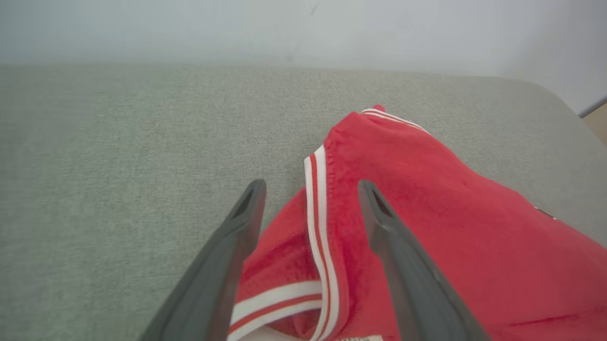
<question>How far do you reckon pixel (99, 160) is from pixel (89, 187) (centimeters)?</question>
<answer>2.4 centimeters</answer>
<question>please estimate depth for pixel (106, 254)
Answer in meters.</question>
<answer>0.144 meters</answer>
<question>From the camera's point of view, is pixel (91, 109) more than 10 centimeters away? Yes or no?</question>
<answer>Yes</answer>
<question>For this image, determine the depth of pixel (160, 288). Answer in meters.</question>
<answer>0.140 meters</answer>
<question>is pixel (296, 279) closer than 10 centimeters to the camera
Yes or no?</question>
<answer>No</answer>
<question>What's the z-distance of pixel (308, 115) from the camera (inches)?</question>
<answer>10.1 inches</answer>
